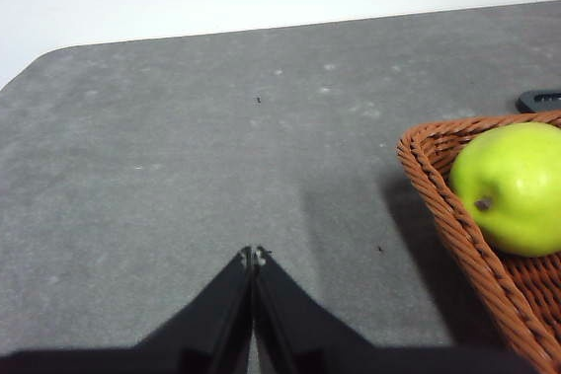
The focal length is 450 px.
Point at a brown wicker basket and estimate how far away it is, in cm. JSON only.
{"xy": [441, 190], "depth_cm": 23.4}
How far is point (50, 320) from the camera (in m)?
0.268
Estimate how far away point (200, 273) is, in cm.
28.9
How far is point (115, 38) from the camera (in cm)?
73.1
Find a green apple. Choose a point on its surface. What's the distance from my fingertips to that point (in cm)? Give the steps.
Where the fingertips would meet: at (252, 261), depth: about 13.3 cm
Green apple: at (512, 187), depth: about 22.3 cm
Ahead = object depth - fingertip depth = 22.3 - 13.3 = 9.0 cm
Right of the fingertips: about 12.9 cm
Down from the fingertips: about -1.9 cm
Straight-line distance = sqrt(ahead^2 + right^2 + down^2) = sqrt(9.0^2 + 12.9^2 + (-1.9)^2) = 15.8 cm
